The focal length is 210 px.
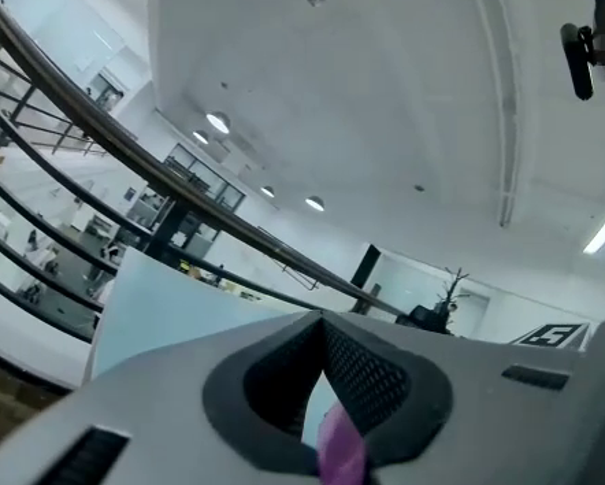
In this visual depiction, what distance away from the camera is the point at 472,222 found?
3.600m

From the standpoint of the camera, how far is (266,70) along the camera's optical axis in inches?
108.92

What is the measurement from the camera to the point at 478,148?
2174 mm

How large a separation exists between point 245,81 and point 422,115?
322.4 centimetres

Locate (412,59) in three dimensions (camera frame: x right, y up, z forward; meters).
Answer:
(1.263, 2.105, 1.629)

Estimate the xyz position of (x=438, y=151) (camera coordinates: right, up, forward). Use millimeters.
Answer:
(2188, 1414, 2688)

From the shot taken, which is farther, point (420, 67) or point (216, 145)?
point (216, 145)

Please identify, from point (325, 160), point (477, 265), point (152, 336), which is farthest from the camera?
point (325, 160)

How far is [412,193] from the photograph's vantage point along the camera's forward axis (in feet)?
13.595

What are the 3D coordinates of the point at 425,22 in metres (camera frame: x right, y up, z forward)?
(1.211, 2.196, 1.156)

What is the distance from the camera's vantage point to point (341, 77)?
2.374 meters

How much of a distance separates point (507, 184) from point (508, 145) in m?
0.862

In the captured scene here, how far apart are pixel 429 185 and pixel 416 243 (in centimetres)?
140.6

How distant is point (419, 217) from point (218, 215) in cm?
488.1

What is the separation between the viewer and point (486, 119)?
172.1 centimetres

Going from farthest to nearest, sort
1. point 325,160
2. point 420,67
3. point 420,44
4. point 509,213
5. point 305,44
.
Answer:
point 325,160
point 509,213
point 305,44
point 420,67
point 420,44

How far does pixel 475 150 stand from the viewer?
7.319ft

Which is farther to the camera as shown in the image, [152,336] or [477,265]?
[477,265]

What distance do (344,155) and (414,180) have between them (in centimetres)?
155.9

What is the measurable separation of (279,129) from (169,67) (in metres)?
2.764

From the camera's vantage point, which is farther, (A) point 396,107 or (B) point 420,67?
(A) point 396,107

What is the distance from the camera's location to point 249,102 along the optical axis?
12.163 ft

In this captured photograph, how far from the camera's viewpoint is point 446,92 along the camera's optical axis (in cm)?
176.2
